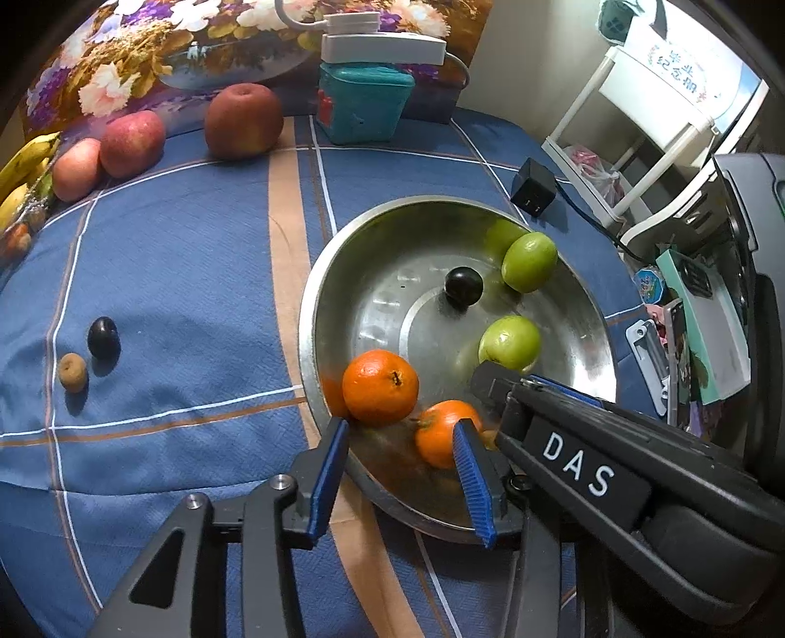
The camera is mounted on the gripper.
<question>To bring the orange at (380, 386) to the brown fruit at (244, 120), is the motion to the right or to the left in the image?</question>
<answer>left</answer>
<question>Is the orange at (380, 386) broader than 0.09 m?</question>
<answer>no</answer>
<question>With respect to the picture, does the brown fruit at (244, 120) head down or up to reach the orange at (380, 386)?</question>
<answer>down</answer>
